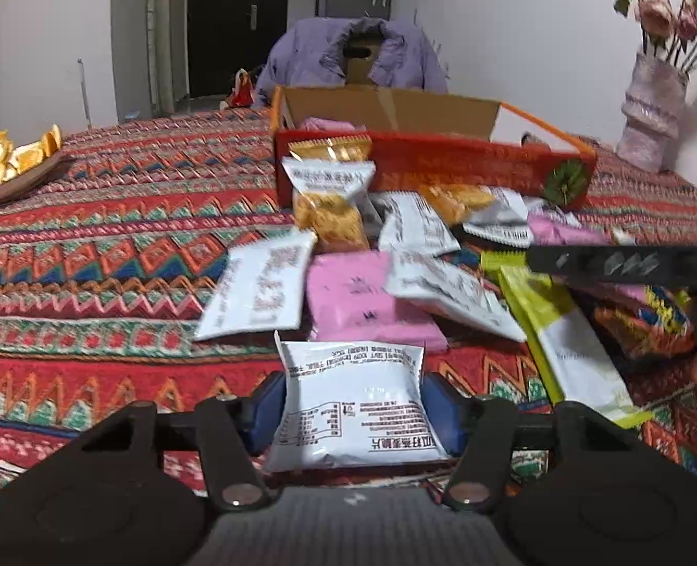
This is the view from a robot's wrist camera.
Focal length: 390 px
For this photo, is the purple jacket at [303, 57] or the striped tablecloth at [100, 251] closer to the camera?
striped tablecloth
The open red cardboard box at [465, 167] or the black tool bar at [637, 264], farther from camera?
open red cardboard box
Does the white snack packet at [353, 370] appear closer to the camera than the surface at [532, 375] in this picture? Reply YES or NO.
YES
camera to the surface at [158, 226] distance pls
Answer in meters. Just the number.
0.297
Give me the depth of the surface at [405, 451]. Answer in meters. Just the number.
0.127
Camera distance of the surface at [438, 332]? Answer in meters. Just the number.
0.202
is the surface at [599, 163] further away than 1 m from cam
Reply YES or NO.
NO
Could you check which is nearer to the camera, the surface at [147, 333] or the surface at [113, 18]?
surface at [147, 333]
